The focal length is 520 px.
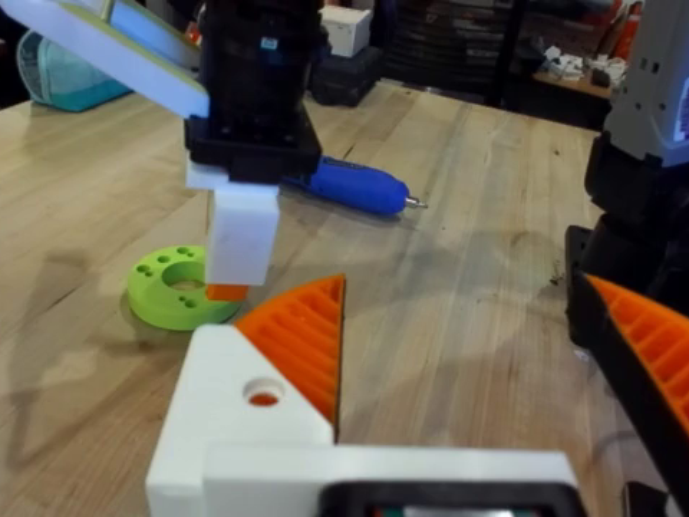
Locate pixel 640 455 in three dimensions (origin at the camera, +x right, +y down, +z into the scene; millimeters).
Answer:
(196, 130, 349)

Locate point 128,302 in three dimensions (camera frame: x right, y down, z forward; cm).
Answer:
(-16.7, 3.4, 40.0)

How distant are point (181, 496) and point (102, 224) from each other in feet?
1.46

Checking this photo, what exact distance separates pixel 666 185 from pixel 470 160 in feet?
1.20

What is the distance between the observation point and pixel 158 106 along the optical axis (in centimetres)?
73.4

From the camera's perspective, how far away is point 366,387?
366 mm

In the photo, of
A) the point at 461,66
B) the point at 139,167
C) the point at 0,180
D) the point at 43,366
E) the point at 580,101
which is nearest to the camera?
the point at 43,366

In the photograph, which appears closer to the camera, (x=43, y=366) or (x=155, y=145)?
(x=43, y=366)

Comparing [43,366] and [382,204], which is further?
[382,204]

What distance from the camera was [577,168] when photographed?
29.91 inches

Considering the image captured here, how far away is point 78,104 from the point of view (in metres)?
0.68

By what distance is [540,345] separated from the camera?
1.408ft

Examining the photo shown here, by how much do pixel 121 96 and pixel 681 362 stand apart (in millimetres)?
780

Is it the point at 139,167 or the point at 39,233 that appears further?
the point at 139,167

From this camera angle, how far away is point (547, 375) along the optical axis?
402mm

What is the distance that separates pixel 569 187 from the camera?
702mm

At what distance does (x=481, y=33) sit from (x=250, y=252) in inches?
78.94

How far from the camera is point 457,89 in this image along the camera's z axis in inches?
83.45

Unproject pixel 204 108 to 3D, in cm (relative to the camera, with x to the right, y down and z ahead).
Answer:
(-7.0, -7.5, 26.0)

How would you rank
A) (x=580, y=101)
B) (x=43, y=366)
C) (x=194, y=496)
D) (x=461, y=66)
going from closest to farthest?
1. (x=194, y=496)
2. (x=43, y=366)
3. (x=580, y=101)
4. (x=461, y=66)

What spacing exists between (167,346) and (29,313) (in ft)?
0.35

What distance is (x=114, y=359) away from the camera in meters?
0.35

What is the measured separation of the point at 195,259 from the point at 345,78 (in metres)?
0.51
